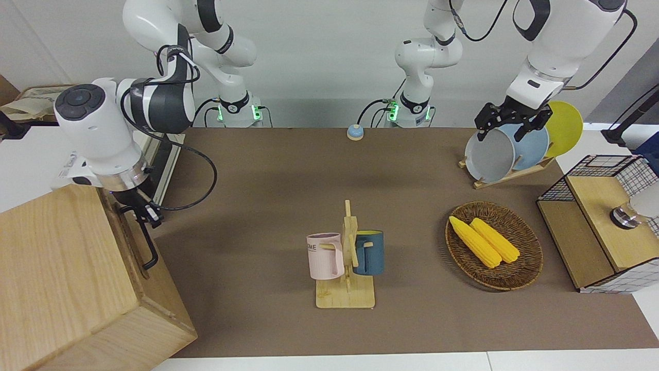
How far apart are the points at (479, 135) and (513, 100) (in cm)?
11.5
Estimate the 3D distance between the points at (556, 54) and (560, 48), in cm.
1.4
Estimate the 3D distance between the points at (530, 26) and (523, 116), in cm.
19.1
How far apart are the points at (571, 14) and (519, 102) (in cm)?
17.8
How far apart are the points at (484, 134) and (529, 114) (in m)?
0.105
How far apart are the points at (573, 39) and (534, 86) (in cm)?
8.9
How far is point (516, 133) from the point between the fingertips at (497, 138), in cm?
4.5
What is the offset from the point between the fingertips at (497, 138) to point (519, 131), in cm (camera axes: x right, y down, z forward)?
4.3, -1.5, -1.8
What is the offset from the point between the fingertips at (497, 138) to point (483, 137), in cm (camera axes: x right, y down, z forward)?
-4.7, 0.0, -2.3
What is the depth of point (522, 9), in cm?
59.1
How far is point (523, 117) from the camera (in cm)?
68.9
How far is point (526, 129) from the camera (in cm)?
73.0
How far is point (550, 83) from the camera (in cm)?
57.8
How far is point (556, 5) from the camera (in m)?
0.532
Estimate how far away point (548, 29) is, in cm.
54.6
